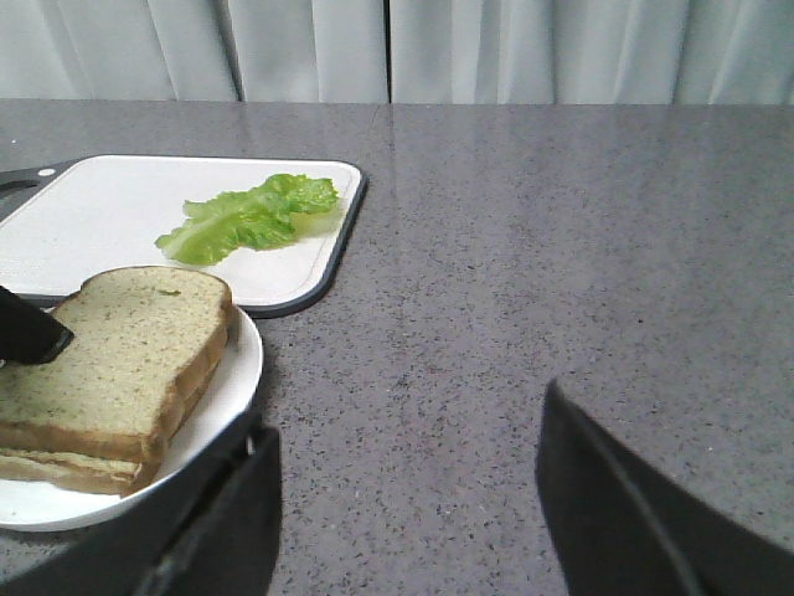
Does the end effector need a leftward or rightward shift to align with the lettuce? left
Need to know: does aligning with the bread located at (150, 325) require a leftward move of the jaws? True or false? True.
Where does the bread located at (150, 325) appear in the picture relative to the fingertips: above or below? Above.
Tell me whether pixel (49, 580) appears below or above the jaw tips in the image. Below.
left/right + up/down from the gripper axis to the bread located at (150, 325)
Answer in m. left 0.149, down 0.081
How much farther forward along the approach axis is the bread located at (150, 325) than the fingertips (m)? 0.235
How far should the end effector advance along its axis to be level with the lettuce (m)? 0.391
